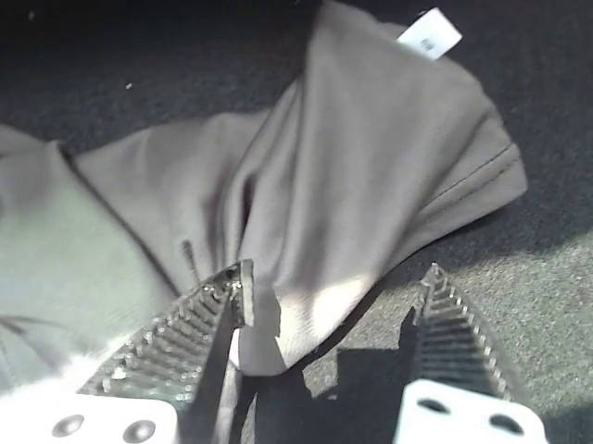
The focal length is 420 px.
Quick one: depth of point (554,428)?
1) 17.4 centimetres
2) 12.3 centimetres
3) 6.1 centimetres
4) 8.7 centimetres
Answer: 1) 17.4 centimetres
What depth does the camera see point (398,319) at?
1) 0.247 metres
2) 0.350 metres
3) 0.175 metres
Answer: 3) 0.175 metres
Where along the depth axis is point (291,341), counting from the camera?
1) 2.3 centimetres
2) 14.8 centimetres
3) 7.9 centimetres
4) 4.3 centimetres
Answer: 2) 14.8 centimetres
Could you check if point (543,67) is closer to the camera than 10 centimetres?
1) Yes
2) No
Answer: 2) No
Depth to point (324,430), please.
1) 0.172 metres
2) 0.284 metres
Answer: 1) 0.172 metres
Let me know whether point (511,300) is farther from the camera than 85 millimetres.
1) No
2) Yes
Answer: 2) Yes
